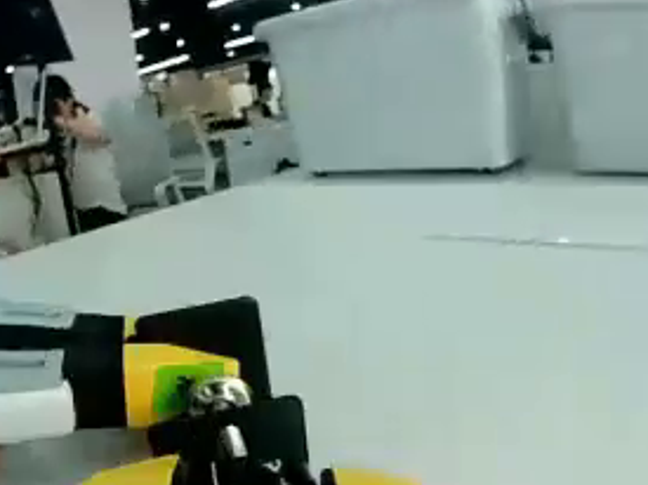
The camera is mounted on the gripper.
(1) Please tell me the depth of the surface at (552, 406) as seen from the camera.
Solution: 182 mm
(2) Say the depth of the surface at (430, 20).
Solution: 640 mm
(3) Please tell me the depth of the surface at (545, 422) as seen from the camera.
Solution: 173 mm
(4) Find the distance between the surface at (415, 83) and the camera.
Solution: 699 mm
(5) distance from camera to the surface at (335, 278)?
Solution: 358 mm
